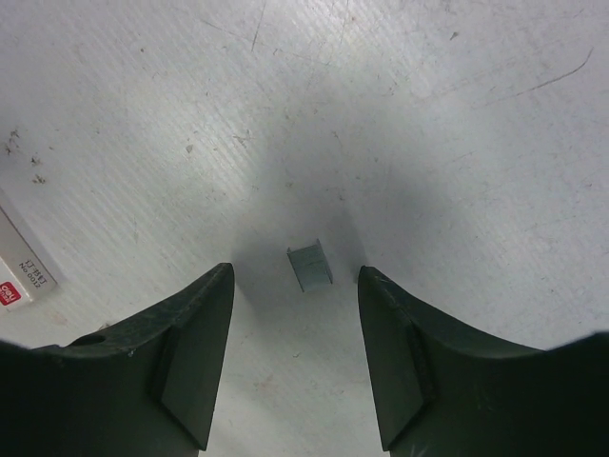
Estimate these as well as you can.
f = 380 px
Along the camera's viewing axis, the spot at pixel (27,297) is 15.0 cm out.
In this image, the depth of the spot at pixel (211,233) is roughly 15.0 cm.
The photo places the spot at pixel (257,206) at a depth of 14.5 cm.
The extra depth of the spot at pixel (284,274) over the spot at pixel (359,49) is 3.0 cm.
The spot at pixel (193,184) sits 14.4 cm from the camera.
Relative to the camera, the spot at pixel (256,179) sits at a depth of 14.1 cm.
